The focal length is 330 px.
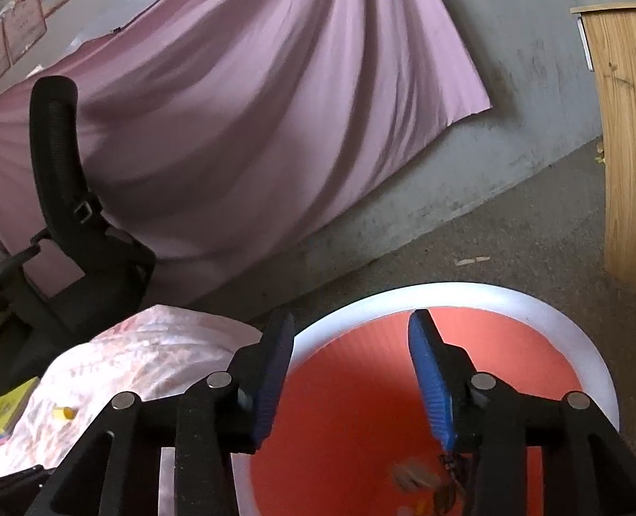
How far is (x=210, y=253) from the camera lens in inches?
41.53

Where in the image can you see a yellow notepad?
[7,413]

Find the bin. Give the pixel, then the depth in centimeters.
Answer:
[457, 319], 28.0 centimeters

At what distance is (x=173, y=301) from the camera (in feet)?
3.539

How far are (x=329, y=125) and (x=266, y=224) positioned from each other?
37.6 cm

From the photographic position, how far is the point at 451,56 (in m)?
0.930

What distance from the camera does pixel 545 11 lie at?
96.0 centimetres

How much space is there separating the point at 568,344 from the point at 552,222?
3.494ft

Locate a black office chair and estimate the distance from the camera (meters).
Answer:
(63,216), 0.532 meters

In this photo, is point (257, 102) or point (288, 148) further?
point (288, 148)

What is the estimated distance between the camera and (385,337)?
307 millimetres

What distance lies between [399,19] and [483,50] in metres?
0.418

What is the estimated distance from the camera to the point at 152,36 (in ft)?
2.484

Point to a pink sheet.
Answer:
(252,86)

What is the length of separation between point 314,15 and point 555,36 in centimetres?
121.3

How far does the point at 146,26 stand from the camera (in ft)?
2.412

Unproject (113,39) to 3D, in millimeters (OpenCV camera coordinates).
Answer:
(-658, -649, 712)

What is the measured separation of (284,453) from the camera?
0.248 metres

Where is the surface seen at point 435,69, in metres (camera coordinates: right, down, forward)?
(0.408, -0.666, 0.987)

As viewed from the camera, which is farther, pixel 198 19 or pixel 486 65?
pixel 486 65

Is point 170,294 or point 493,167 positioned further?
point 493,167
